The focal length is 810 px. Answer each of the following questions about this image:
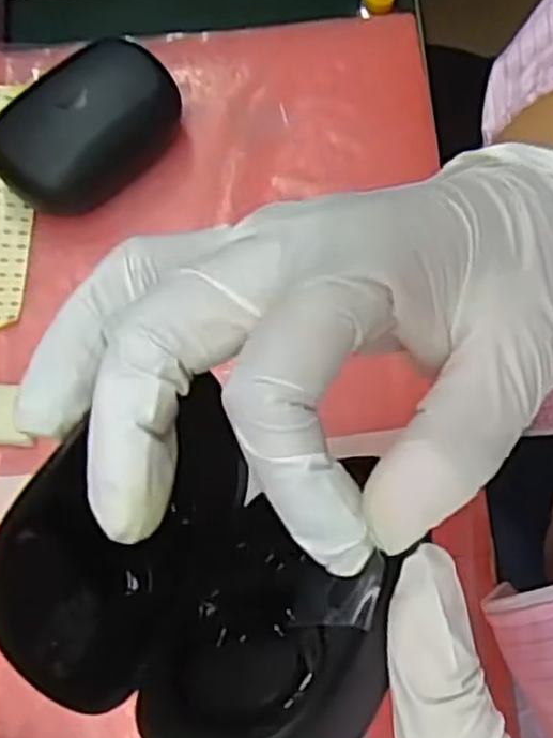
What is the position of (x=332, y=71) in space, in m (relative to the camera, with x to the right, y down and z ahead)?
(0.028, -0.143, 0.402)

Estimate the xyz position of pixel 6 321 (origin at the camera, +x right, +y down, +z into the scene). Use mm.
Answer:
(-118, -19, 364)

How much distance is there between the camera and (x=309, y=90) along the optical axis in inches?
15.64

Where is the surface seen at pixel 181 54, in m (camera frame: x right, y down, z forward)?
(-0.045, -0.148, 0.399)

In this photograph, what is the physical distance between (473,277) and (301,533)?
67 mm

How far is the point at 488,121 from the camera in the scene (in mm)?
300

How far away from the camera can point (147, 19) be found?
44.2 cm

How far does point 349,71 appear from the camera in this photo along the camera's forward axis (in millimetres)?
403

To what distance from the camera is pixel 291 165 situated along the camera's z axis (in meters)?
0.387

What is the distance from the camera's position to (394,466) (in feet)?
0.556

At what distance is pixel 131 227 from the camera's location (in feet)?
1.246

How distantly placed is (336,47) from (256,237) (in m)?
0.252

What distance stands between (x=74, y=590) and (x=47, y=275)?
0.221 m

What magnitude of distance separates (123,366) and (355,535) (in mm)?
60

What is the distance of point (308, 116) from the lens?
0.393 metres

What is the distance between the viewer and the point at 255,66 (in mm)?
401
